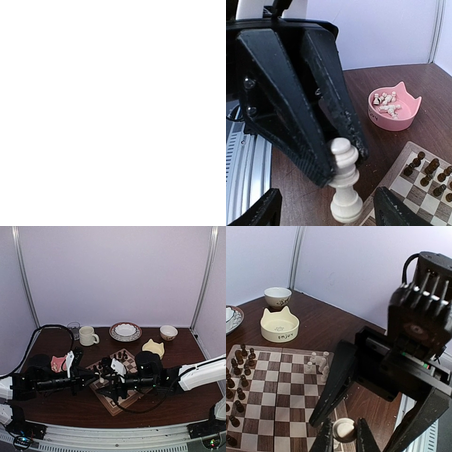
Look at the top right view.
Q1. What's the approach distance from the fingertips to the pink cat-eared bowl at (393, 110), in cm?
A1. approx. 27.5 centimetres

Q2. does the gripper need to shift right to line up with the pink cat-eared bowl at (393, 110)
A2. yes

